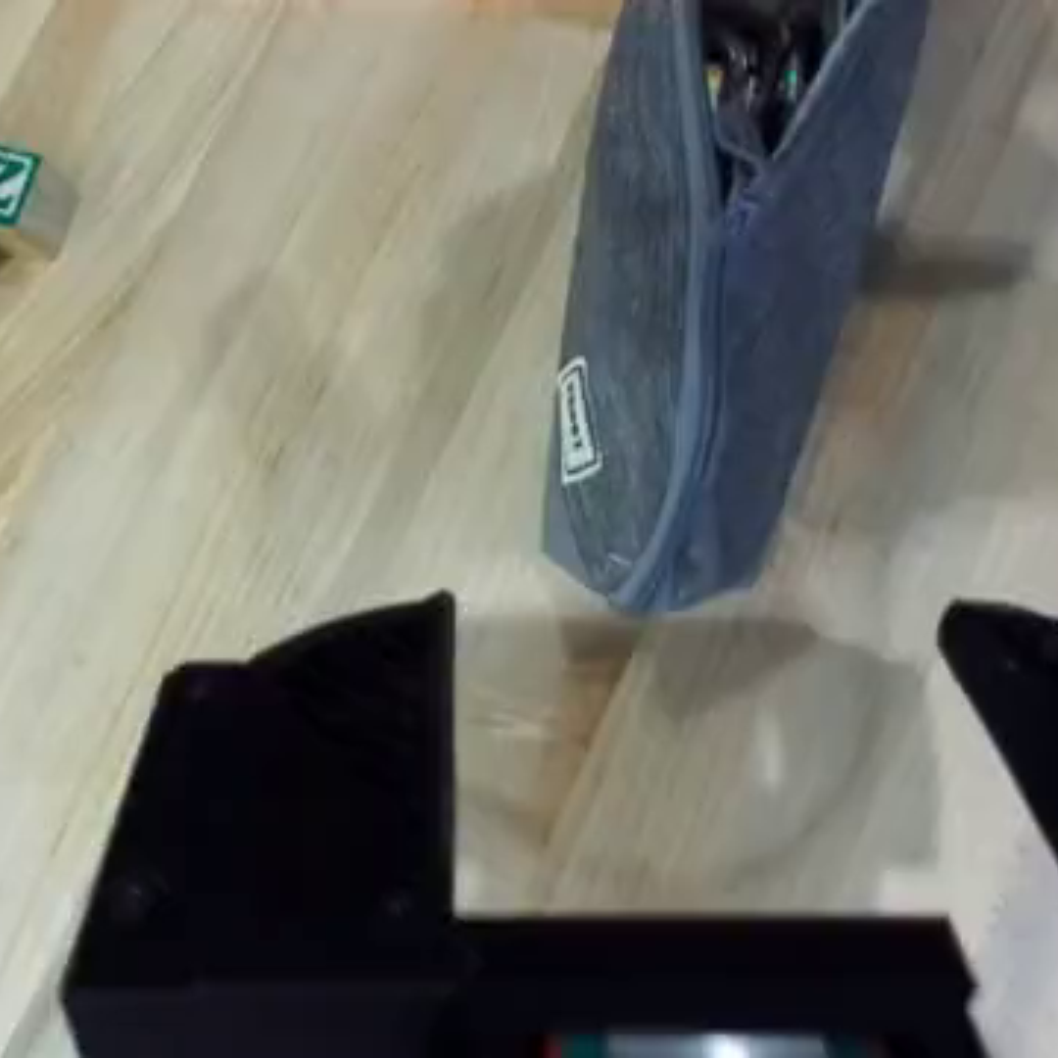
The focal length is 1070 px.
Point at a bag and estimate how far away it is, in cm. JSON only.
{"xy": [724, 224], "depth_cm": 29.5}
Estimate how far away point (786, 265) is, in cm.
31.9
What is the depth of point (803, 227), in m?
0.320
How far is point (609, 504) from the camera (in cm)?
32.5
